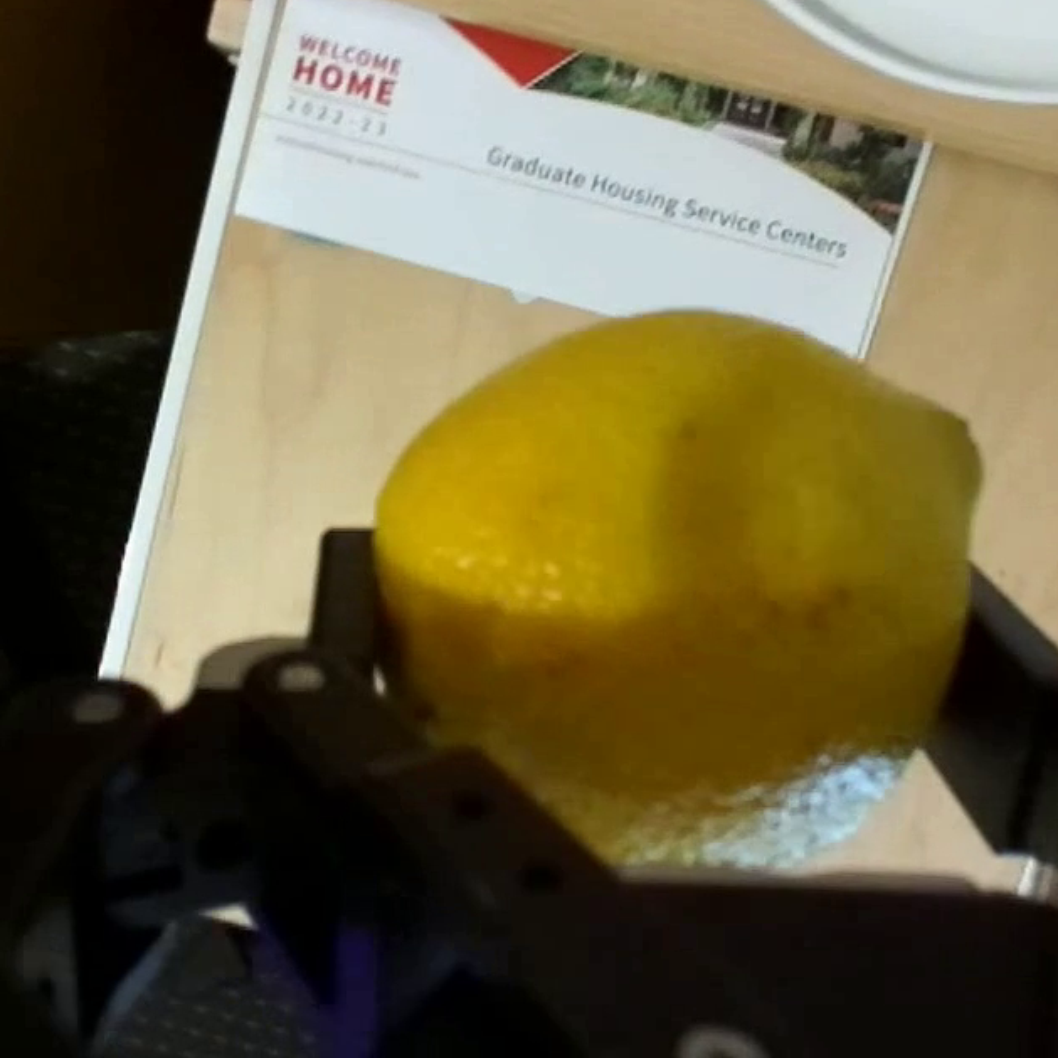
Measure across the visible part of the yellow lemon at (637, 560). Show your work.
True size ≈ 6.7 cm
Endpoints: (412, 440), (933, 718)
Size in the image = sqrt((933 - 412)^2 + (718 - 440)^2) = 591 px
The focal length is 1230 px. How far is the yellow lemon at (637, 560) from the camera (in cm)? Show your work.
Distance = focal length * true size / size in the image = 1230 * 6.7 / 591 = 13.9 cm
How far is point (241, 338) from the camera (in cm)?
44.1
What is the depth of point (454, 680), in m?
0.136
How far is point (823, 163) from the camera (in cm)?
42.0
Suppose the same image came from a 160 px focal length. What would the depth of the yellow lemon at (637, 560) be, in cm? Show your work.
Distance = focal length * true size / size in the image = 160 * 6.7 / 591 = 1.8 cm
